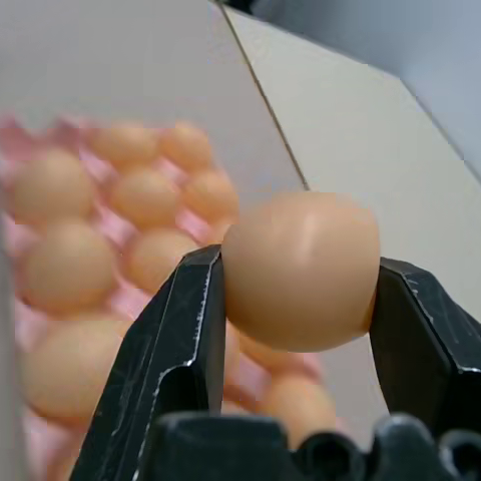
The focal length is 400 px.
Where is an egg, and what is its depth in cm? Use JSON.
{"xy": [302, 256], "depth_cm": 8.4}
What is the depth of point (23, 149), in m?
0.234
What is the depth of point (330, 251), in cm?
8.5
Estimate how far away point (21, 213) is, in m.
0.185
